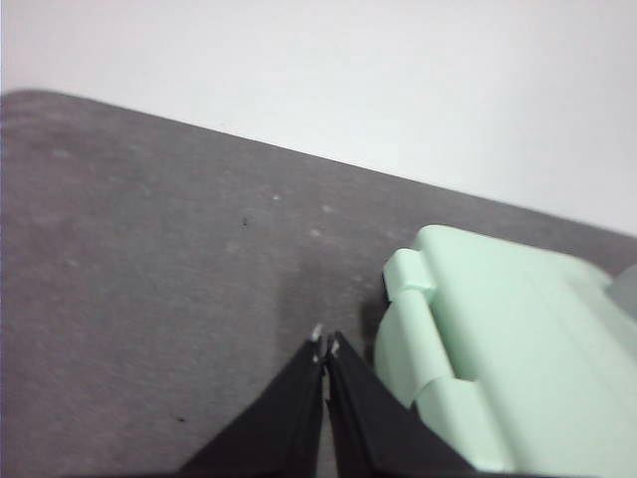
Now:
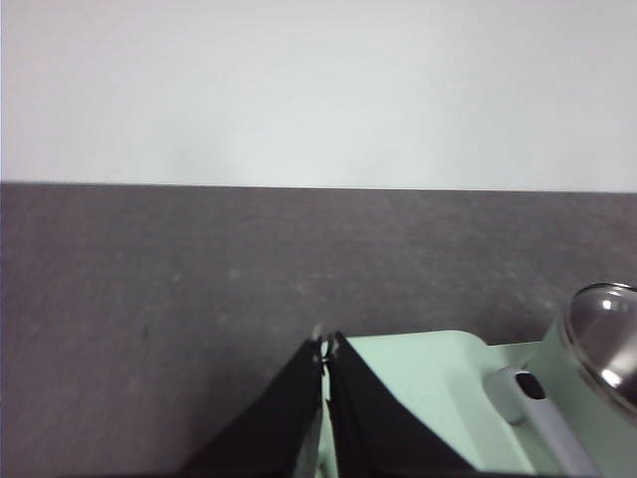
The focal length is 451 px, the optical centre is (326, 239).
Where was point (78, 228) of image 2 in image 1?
[193, 149]
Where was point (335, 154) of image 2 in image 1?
[433, 147]
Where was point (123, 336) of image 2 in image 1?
[225, 218]
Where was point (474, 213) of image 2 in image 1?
[565, 232]
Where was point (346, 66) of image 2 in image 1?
[461, 58]
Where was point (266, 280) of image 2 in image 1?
[357, 220]
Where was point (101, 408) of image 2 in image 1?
[200, 255]
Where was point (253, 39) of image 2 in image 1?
[383, 17]
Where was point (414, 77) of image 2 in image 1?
[523, 82]
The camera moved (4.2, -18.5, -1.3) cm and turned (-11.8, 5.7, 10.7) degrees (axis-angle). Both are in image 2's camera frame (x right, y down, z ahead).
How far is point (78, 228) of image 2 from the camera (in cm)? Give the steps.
In image 1: (193, 149)
Lens distortion: small
Without the rotation = (193, 149) rotated by (11.8, -5.7, -10.7) degrees = (107, 76)
Disparity in y = 76 - 228 = -152 px
Pixels from centre = 76 - 239 = -163 px
Depth = (focal length * move down - pixels from centre * move ahead) / disparity = (451 * (-18.5) - (-163) * (-1.3)) / (-152) = (-8343.5 - 211.9) / (-152) = -8555.4 / (-152) = 56.3 cm
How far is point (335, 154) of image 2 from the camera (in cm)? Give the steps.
In image 1: (433, 147)
Lens distortion: small
Without the rotation = (433, 147) rotated by (11.8, -5.7, -10.7) degrees = (364, 32)
Disparity in y = 32 - 154 = -122 px
Pixels from centre = 32 - 239 = -207 px
Depth = (focal length * move down - pixels from centre * move ahead) / disparity = (451 * (-18.5) - (-207) * (-1.3)) / (-122) = (-8343.5 - 269.1) / (-122) = -8612.6 / (-122) = 70.6 cm
